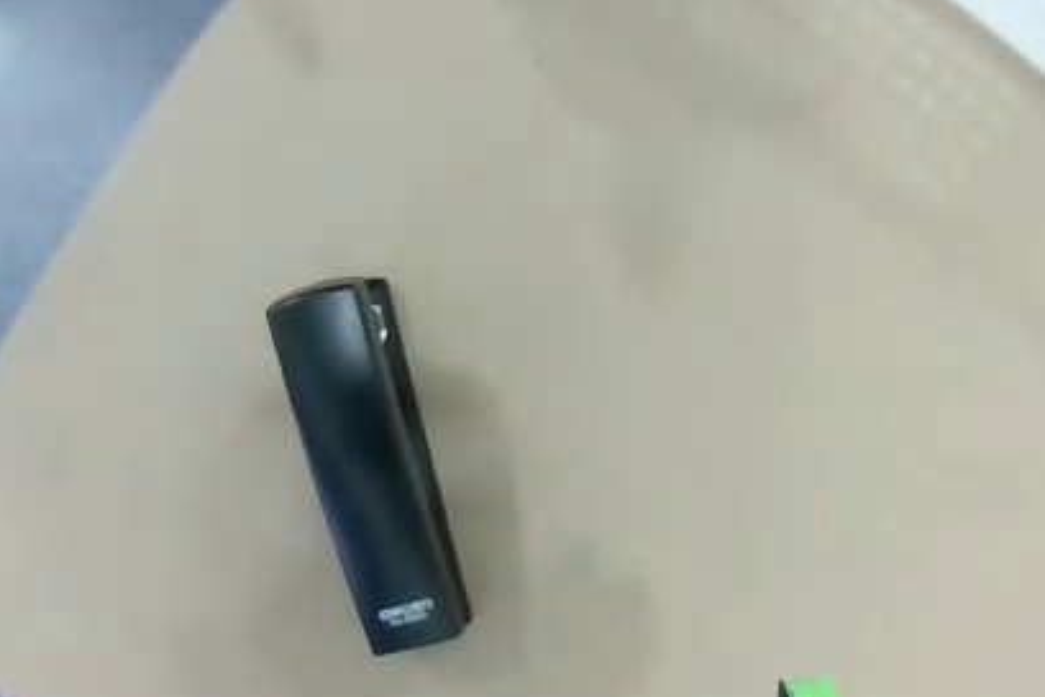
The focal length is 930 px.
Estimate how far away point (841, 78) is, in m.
0.30
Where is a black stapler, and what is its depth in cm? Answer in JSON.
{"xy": [334, 331], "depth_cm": 24.9}
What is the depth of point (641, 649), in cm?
30.7
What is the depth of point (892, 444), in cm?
29.9
